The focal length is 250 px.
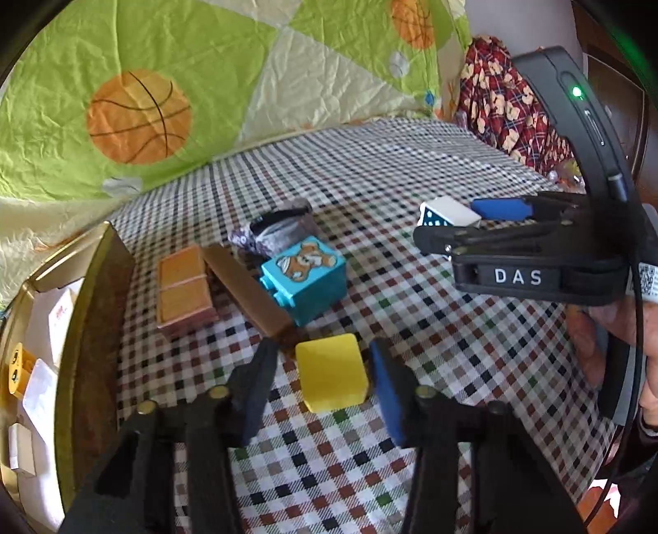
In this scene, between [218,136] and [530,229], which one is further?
[218,136]

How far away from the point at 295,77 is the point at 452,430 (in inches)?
17.75

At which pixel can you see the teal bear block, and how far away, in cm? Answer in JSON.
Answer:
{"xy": [306, 279], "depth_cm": 13.1}

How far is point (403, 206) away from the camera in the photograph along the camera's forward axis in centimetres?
22.5

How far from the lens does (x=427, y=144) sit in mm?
354

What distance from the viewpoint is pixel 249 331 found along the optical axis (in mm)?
148

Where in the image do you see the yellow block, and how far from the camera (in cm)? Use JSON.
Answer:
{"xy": [331, 373], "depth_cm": 10.3}

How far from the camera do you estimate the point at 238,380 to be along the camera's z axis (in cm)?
8.3

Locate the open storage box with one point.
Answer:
(95, 312)

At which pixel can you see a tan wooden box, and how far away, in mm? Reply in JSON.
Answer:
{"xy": [185, 292], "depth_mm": 152}

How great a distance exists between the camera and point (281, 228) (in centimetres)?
16.3

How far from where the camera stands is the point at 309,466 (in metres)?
0.095

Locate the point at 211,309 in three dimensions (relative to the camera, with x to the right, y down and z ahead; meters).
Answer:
(-0.068, 0.018, 0.145)

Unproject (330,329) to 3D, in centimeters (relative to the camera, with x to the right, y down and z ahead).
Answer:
(0.5, 2.8, 14.5)

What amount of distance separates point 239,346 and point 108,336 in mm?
107

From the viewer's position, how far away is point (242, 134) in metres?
0.333

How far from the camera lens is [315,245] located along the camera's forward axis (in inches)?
5.85

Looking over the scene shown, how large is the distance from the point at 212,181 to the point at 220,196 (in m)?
0.054

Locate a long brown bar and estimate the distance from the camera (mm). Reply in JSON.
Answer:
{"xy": [251, 288], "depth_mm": 140}

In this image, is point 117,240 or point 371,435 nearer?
point 371,435

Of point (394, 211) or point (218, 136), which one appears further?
point (218, 136)

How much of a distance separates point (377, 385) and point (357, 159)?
11.82 inches

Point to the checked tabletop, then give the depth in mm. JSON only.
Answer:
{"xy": [411, 329], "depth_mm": 140}
